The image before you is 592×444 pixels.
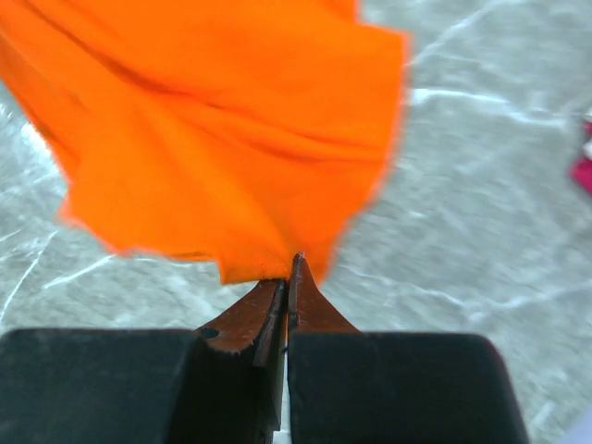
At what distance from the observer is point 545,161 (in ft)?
1.110

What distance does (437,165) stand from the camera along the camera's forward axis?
0.325 metres

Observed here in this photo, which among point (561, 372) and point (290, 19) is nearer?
point (290, 19)

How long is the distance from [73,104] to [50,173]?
6.0cm

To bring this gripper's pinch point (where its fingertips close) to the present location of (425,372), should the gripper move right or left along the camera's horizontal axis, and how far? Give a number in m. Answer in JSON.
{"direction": "right", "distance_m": 0.016}

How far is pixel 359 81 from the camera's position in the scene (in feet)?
0.950

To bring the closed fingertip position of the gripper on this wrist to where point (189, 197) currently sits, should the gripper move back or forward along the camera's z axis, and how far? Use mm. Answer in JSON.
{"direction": "forward", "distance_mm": 142}

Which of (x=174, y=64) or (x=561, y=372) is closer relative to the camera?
(x=174, y=64)

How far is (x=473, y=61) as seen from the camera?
315 millimetres

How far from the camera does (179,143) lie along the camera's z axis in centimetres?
28.0

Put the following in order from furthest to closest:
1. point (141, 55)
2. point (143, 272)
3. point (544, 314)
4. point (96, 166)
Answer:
point (544, 314) > point (143, 272) > point (96, 166) > point (141, 55)

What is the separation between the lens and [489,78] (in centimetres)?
31.9

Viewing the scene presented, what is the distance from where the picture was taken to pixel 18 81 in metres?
0.263

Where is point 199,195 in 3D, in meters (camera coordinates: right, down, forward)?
(-0.083, -0.020, 0.292)

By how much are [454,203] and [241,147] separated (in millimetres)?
197

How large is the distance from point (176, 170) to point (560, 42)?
0.353 metres

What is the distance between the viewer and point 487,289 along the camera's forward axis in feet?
1.151

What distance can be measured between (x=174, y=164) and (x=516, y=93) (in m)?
0.304

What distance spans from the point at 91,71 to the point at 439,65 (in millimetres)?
275

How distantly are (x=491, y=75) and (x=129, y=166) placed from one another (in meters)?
0.316

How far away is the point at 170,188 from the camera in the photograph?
0.287 meters

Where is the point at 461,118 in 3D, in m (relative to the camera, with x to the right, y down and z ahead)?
(0.140, -0.090, 0.321)

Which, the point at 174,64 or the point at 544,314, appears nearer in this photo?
the point at 174,64

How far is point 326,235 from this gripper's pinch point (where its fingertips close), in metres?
0.168

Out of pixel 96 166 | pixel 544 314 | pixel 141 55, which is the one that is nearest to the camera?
pixel 141 55

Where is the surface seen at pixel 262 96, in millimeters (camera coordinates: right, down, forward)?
(-31, -92, 272)

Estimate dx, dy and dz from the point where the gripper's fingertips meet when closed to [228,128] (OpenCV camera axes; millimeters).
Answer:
(-52, -88, 127)
